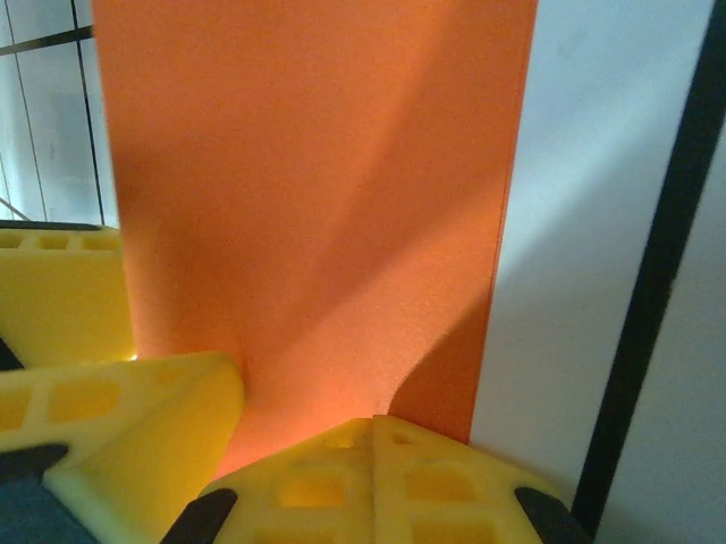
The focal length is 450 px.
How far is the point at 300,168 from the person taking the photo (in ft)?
0.285

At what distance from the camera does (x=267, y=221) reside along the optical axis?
9.6 centimetres

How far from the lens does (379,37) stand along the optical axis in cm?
7.0

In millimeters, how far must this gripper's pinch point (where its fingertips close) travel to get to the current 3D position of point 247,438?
46

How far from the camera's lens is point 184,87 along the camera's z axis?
101 mm

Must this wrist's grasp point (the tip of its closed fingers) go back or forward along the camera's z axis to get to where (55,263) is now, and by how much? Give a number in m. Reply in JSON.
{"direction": "forward", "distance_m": 0.025}

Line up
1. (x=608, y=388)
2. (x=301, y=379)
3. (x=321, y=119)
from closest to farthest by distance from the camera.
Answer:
(x=608, y=388)
(x=321, y=119)
(x=301, y=379)

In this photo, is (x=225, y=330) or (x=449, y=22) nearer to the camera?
(x=449, y=22)

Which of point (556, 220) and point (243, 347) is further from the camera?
point (243, 347)

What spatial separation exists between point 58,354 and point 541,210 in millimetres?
135

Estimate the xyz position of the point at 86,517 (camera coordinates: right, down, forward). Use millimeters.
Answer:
(-41, 36, 66)

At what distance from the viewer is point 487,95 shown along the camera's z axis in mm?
62

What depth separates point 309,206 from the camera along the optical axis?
88 mm

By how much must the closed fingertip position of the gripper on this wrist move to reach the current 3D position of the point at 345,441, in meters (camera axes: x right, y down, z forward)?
(-0.005, -0.005, -0.013)

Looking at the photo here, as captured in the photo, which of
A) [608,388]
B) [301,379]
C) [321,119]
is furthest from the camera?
[301,379]

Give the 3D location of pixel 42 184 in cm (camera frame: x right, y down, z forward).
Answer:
(-18.1, -5.2, 25.0)

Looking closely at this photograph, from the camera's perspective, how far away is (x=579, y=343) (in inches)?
2.43

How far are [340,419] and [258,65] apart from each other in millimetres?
75

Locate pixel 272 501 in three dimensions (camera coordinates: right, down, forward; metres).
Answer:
(-0.013, 0.032, 0.063)

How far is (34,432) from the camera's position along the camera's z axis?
0.067 m

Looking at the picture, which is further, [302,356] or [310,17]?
[302,356]

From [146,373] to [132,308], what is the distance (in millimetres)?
57

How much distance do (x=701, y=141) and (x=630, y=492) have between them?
0.046 m

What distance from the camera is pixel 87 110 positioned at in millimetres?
175

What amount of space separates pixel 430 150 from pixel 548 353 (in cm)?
3.5

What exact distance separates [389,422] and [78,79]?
182 millimetres

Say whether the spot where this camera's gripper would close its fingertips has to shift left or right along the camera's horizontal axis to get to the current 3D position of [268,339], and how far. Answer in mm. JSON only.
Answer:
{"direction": "left", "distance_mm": 24}
